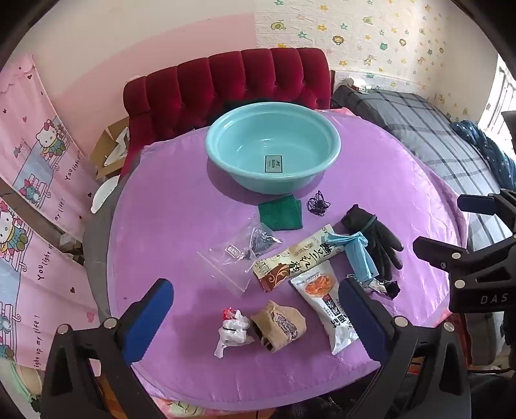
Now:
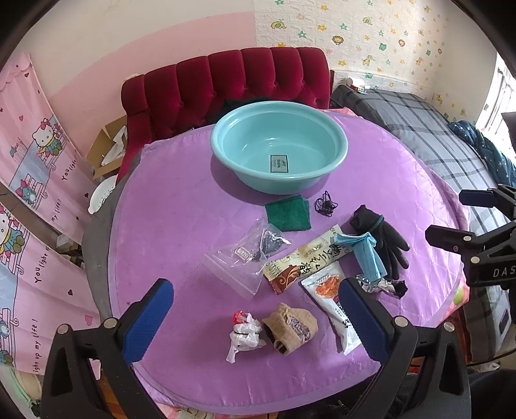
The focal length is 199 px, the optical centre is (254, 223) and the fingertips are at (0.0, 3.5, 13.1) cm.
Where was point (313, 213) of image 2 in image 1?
[306, 212]
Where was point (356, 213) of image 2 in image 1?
[349, 212]
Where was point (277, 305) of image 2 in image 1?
[265, 302]
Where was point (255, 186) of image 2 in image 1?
[249, 186]
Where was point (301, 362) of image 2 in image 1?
[289, 360]
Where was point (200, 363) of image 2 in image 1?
[192, 358]
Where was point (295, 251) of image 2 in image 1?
[286, 250]
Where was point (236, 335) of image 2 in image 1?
[224, 331]
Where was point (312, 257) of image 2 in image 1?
[302, 256]
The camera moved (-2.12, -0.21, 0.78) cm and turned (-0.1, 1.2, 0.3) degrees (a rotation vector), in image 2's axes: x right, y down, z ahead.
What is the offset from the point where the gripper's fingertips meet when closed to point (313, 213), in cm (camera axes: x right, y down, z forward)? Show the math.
Same point in image 1: (306, 212)
Lens distortion: too large to triangulate
Estimated depth ≈ 36.3 cm
Right of the camera ≈ 11.2 cm
Down from the camera ≈ -1.8 cm
Offset = (right, down, depth) - fingertips = (11.2, -1.8, 36.3) - (0.0, 3.5, 13.1) = (11.2, -5.3, 23.2) cm
Between the fingers? no
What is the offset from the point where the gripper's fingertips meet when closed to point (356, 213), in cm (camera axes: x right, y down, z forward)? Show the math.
Same point in image 1: (349, 212)
Lens distortion: too large to triangulate
Estimated depth ≈ 31.5 cm
Right of the camera ≈ 17.9 cm
Down from the camera ≈ -1.7 cm
Offset = (right, down, depth) - fingertips = (17.9, -1.7, 31.5) - (0.0, 3.5, 13.1) = (17.9, -5.2, 18.4) cm
Between the fingers? no
